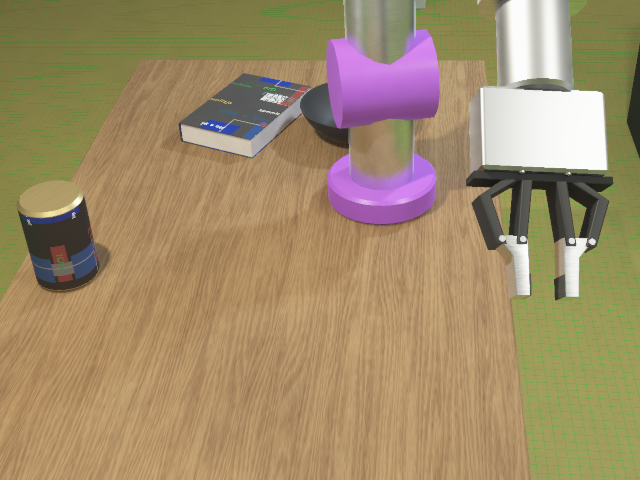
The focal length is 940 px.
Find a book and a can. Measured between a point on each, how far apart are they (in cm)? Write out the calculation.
Book: at (244, 115), depth ≈ 136.2 cm
Can: at (58, 235), depth ≈ 104.4 cm
Offset across the image ≈ 25.1 cm
Depth offset = 136.2 - 104.4 = 31.8 cm
Straight-line distance = sqrt(offset across the image^2 + depth offset^2) = sqrt(25.1^2 + 31.8^2) = 40.5 cm
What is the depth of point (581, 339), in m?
2.014
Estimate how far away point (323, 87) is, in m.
1.396
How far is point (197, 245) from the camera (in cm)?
115.6
